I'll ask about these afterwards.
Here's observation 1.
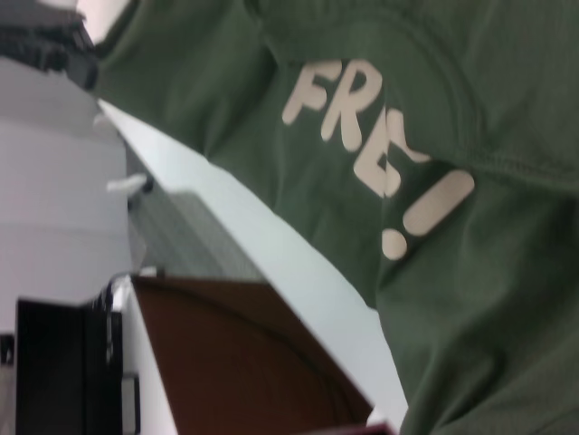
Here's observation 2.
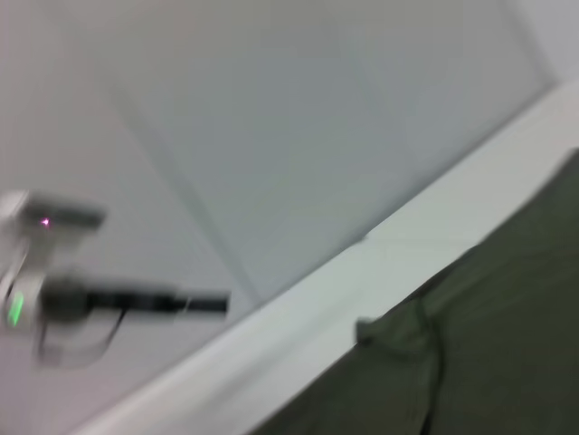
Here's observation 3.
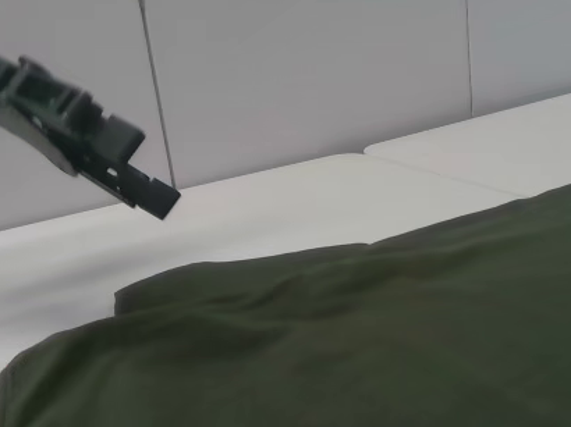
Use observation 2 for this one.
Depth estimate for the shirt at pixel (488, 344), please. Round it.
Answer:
0.5 meters
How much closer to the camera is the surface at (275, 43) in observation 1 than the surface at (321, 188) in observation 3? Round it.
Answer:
0.4 meters
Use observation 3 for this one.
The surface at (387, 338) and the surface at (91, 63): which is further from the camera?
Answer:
The surface at (91, 63)
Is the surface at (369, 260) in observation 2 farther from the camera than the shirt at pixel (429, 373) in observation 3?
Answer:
Yep
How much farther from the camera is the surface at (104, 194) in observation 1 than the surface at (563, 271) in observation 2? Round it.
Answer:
1.1 meters
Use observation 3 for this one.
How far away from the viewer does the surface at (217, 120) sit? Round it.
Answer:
0.9 meters
